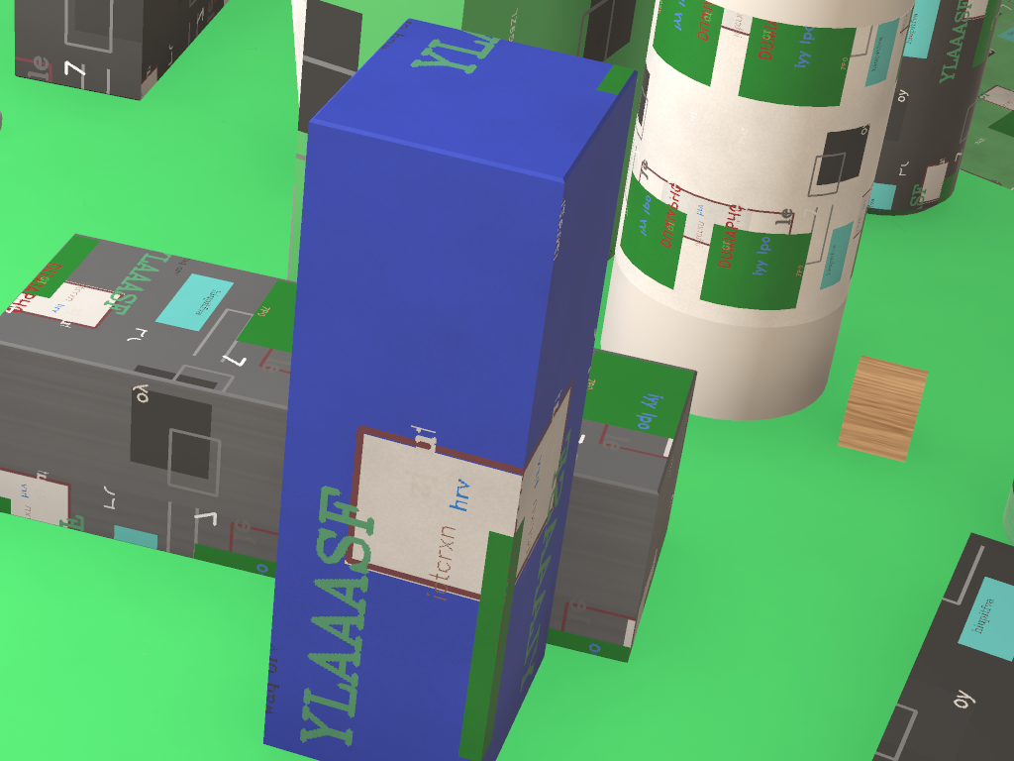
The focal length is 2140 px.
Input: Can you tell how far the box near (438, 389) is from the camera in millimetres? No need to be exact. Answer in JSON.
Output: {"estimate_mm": 531}
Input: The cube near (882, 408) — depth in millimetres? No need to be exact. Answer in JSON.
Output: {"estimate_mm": 765}
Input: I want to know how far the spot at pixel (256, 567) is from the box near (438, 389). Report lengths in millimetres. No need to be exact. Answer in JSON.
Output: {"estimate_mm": 164}
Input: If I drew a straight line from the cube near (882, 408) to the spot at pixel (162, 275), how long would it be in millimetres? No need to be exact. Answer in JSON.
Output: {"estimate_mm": 260}
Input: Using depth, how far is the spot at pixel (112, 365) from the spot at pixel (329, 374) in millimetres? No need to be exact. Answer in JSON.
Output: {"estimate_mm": 132}
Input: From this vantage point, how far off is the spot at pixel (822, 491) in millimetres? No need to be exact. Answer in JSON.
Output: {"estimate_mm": 750}
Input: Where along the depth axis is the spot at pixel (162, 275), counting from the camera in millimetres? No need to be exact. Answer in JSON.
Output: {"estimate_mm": 696}
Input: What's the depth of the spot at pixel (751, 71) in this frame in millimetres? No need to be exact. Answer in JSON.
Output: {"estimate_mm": 712}
